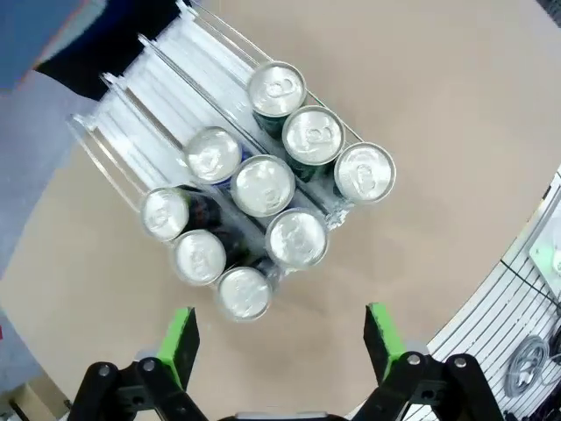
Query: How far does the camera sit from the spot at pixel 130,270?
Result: 0.42 meters
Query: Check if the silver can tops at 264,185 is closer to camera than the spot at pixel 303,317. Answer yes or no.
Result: Yes
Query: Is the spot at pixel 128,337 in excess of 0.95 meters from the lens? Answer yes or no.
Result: No
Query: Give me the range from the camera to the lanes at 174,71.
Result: 0.40 meters
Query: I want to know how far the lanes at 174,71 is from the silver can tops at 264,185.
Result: 0.27 meters
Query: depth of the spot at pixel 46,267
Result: 0.43 meters
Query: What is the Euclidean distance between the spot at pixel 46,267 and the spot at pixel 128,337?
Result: 0.19 meters
